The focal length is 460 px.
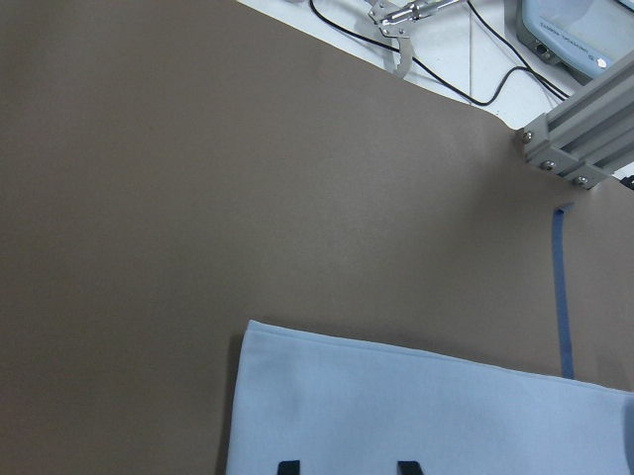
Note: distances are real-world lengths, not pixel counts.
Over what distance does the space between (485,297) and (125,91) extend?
0.237m

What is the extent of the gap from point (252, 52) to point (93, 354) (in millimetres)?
195

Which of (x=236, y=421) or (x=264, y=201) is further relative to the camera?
(x=264, y=201)

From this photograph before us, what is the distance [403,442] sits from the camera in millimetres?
227

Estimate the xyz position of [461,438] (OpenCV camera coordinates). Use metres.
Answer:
(0.075, 0.104, 0.241)

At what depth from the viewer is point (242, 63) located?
277 mm

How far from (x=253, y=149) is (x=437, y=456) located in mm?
188

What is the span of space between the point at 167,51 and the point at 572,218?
0.303m

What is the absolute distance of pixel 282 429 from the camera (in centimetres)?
20.7

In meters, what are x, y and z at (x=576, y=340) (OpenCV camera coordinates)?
(0.169, 0.066, 0.301)

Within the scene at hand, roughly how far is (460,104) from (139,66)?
224 mm

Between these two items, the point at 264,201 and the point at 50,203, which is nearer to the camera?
the point at 50,203

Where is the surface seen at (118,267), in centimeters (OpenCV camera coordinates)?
(-8.9, 1.2, 20.6)

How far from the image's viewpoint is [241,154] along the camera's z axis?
0.831 feet

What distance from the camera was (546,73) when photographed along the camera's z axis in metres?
0.613

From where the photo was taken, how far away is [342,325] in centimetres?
23.9

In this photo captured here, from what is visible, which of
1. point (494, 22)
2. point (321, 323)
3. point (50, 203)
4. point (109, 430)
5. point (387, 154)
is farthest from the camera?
point (494, 22)

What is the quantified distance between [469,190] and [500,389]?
13.0 cm

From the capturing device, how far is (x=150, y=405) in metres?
0.191

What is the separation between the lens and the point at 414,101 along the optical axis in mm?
326

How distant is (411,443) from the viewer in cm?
22.9

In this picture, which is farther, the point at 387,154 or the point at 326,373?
the point at 387,154

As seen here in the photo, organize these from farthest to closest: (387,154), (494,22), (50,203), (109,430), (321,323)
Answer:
1. (494,22)
2. (387,154)
3. (321,323)
4. (50,203)
5. (109,430)
